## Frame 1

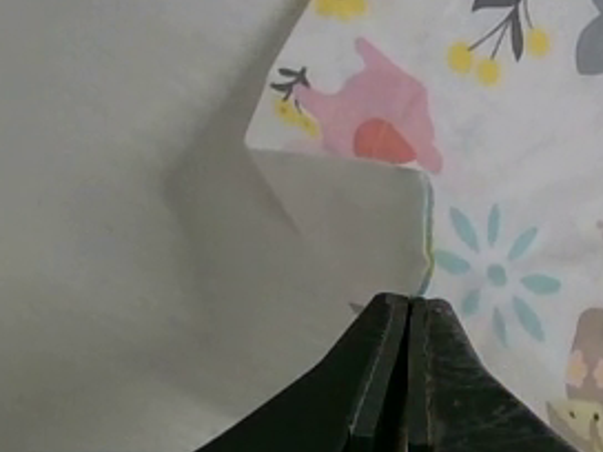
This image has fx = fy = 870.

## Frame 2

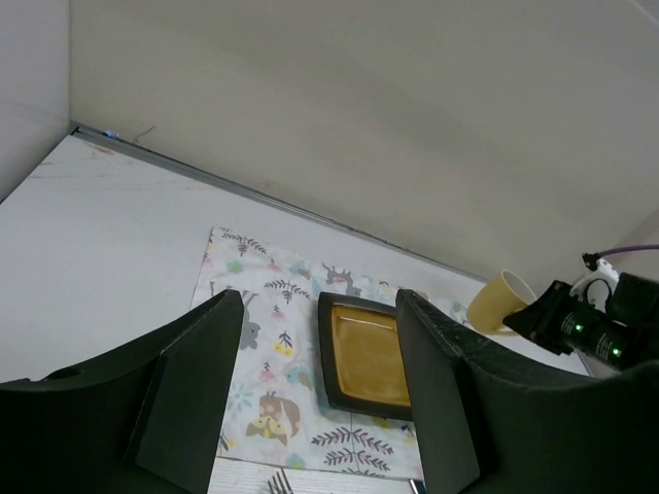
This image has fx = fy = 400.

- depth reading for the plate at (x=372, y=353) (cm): 60.7
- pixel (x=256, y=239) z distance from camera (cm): 67.8
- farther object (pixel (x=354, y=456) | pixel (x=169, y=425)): pixel (x=354, y=456)
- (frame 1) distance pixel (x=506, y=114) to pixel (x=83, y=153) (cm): 10.4
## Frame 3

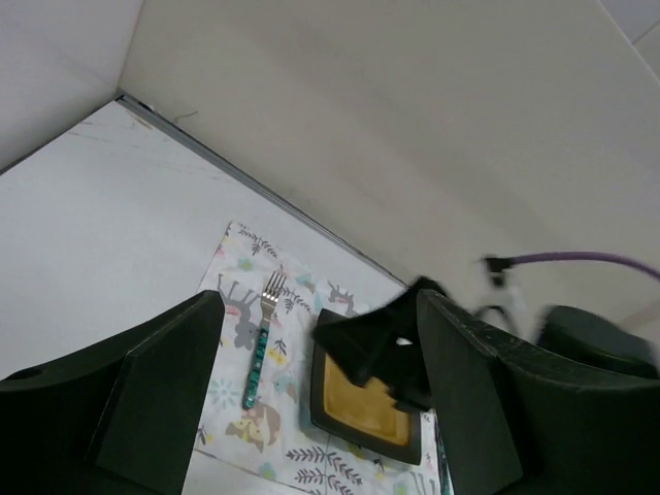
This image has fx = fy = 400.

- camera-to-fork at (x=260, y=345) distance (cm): 53.2
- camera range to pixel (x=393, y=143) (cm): 70.6
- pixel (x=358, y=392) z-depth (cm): 58.9
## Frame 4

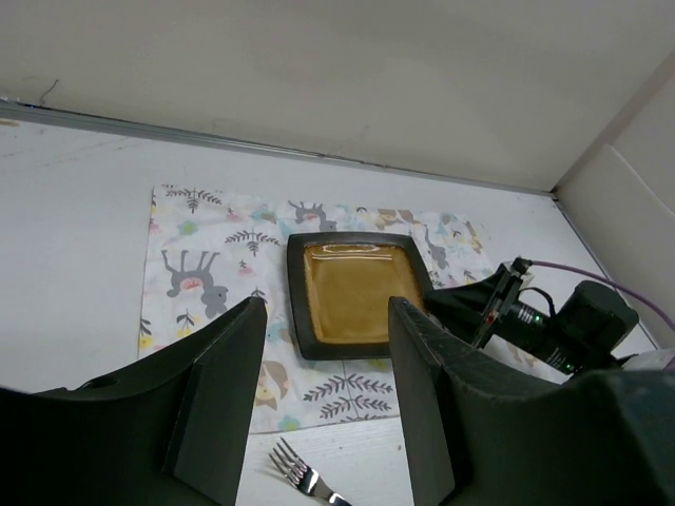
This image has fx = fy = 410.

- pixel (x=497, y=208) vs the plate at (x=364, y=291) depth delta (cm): 27.2
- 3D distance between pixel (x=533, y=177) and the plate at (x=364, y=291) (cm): 61.7
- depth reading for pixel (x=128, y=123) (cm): 64.0
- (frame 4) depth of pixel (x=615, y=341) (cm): 46.2
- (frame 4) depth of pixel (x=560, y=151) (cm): 91.0
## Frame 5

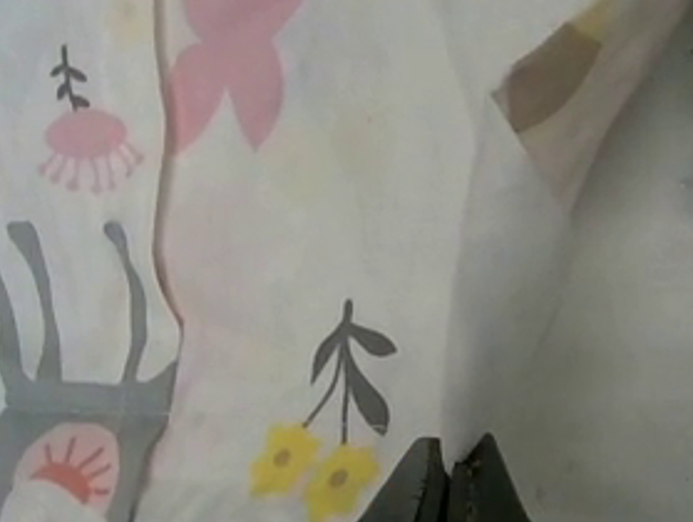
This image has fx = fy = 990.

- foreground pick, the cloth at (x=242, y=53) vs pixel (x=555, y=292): pixel (x=555, y=292)
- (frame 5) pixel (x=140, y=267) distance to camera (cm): 21.5
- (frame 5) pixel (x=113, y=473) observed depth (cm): 22.0
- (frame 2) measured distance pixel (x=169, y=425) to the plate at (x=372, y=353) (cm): 54.4
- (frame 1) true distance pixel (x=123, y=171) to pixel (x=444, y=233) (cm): 7.6
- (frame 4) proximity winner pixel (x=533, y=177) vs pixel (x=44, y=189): pixel (x=44, y=189)
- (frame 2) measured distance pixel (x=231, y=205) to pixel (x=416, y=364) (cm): 64.1
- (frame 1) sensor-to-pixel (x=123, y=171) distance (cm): 19.3
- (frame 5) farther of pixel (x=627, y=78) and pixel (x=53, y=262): pixel (x=53, y=262)
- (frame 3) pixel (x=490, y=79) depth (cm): 62.8
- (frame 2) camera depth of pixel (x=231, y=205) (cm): 71.0
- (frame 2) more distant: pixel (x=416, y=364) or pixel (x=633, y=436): pixel (x=416, y=364)
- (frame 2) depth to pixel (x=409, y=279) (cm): 80.0
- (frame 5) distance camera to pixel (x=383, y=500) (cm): 11.5
